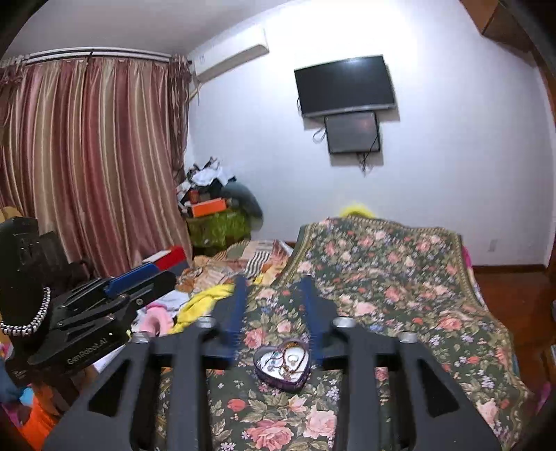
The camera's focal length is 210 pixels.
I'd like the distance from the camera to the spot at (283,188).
Approx. 6.0 ft
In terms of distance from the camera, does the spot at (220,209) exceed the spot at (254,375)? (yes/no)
Yes
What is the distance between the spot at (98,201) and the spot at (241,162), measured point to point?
Approx. 4.4 ft
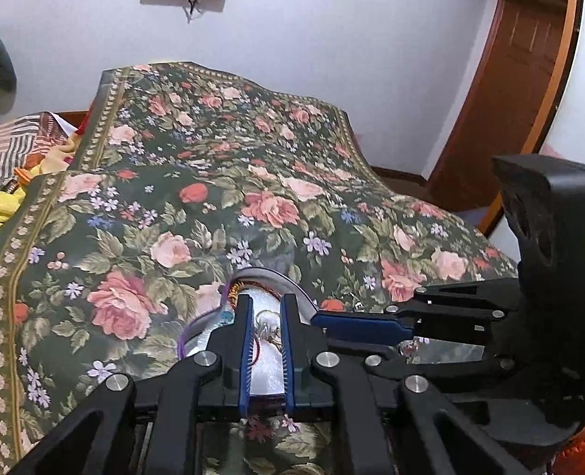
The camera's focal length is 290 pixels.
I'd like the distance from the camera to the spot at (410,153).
Approx. 6.9 ft
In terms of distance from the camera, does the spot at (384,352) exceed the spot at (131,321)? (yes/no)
No
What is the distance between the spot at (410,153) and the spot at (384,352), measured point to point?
Approx. 7.6 ft
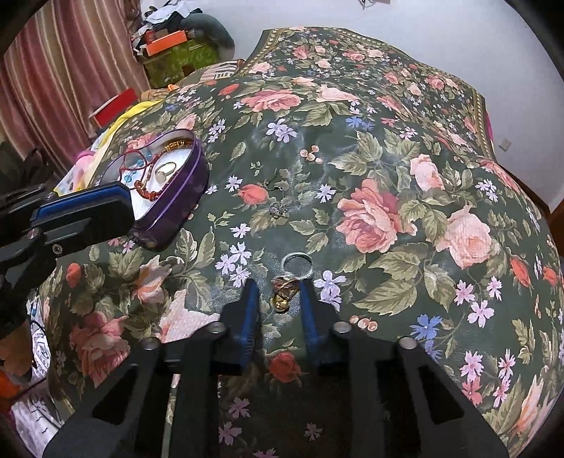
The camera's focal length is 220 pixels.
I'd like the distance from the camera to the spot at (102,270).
Approx. 0.4 ft
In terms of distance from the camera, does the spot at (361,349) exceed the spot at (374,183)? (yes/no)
No
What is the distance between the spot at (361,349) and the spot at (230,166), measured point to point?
Approx. 0.5 ft
